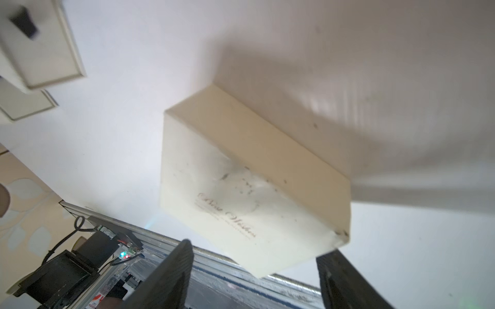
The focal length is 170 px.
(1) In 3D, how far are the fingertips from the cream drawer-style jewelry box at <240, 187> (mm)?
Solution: About 40 millimeters.
